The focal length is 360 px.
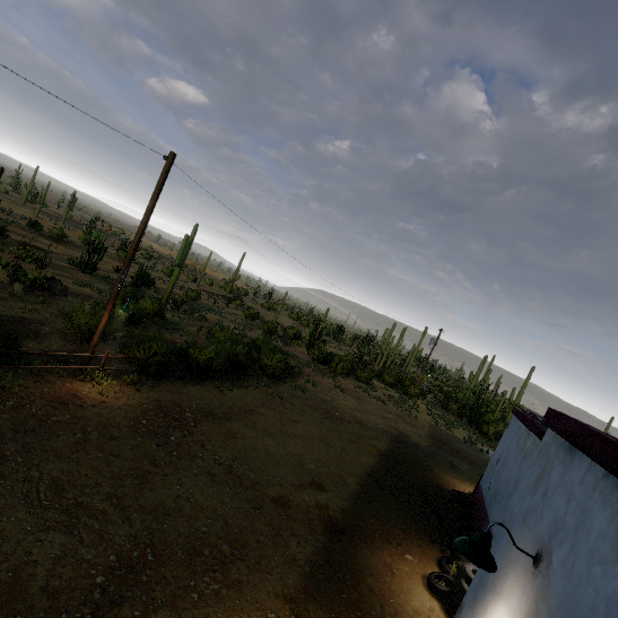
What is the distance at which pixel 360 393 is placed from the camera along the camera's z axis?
92.7 feet

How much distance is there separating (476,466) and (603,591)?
22.2 meters

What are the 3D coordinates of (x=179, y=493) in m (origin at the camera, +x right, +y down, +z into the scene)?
(-2.81, 4.03, 7.85)

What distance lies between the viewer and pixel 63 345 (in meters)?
13.9

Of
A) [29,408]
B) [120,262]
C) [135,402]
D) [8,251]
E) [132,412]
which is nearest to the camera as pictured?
[29,408]

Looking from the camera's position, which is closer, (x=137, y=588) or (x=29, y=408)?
(x=137, y=588)

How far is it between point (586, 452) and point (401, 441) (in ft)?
55.0

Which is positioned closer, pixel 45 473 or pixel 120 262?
pixel 45 473

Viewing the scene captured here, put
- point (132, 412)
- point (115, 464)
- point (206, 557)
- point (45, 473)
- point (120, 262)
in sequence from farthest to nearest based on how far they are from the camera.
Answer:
1. point (120, 262)
2. point (132, 412)
3. point (115, 464)
4. point (45, 473)
5. point (206, 557)

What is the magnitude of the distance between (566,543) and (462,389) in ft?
249

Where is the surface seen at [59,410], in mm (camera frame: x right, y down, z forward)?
(-6338, 2622, 9347)

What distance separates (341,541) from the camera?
8.54 m

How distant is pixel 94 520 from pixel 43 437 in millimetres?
2762

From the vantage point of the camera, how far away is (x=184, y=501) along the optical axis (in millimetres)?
7678

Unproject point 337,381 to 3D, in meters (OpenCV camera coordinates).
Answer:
(2.29, 5.84, 28.55)

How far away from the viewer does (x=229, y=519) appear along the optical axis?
7693 millimetres

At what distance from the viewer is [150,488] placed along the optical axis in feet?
25.1

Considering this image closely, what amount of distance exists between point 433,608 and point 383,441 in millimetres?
9872

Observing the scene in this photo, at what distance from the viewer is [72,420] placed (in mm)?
9069

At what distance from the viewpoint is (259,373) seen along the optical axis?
21.5 meters

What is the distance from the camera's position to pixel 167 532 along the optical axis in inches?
262

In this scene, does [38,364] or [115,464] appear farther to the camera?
[38,364]

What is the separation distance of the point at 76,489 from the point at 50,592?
84.9 inches
